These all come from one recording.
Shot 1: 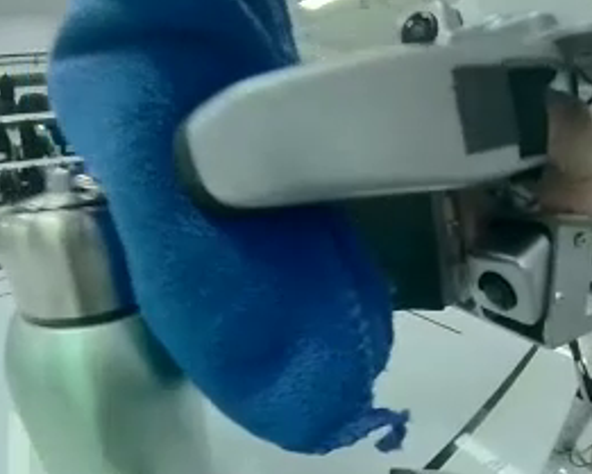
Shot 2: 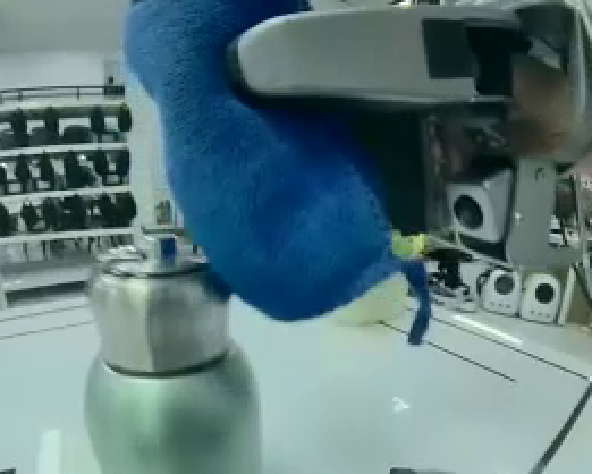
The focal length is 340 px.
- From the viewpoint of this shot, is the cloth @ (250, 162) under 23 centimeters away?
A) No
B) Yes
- B
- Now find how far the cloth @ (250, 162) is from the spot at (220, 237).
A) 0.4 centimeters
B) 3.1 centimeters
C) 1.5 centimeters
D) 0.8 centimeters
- B
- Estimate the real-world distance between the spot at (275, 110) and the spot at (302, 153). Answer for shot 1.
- 1.2 centimeters
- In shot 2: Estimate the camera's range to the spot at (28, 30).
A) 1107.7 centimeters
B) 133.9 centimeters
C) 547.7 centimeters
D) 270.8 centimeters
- D
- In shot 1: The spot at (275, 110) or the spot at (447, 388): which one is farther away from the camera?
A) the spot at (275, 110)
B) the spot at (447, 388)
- B
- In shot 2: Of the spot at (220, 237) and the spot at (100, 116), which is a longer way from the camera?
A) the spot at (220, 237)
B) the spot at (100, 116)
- B
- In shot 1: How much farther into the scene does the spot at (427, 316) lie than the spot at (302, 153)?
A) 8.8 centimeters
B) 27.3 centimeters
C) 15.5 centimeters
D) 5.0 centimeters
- B
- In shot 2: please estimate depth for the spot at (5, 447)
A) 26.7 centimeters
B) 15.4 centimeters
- B
